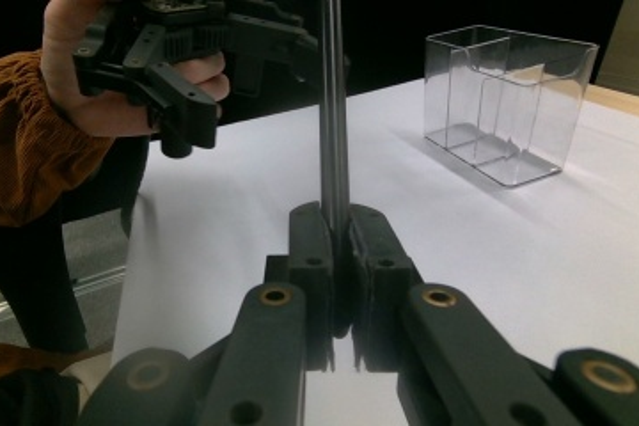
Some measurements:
**Any idea how wide the box at (508, 77) is?**
13 centimeters

**The box at (508, 77) — depth?**
29 centimeters

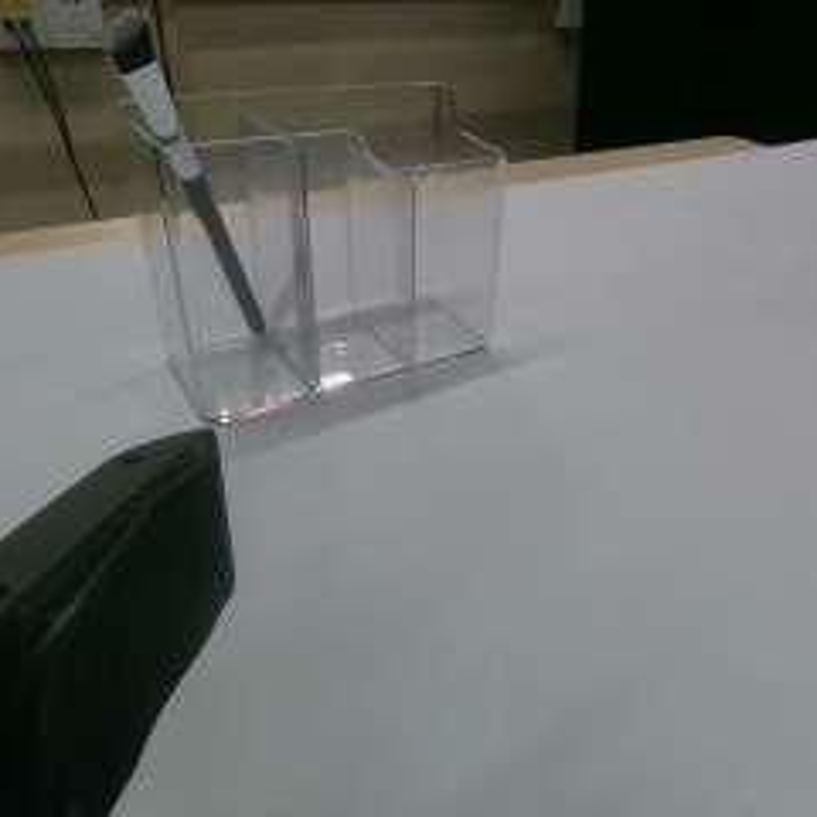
**Any idea how wide the holder at (355, 182) is?**
13 centimeters

**The holder at (355, 182) — depth?**
25 centimeters

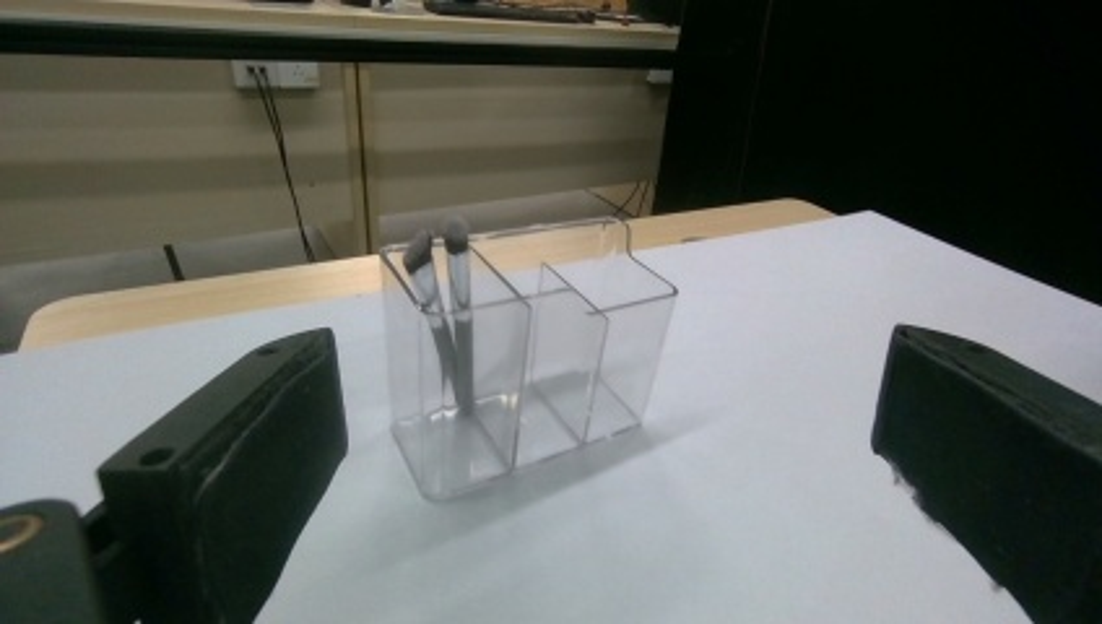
**The holder at (549, 365) — depth?**
25 centimeters

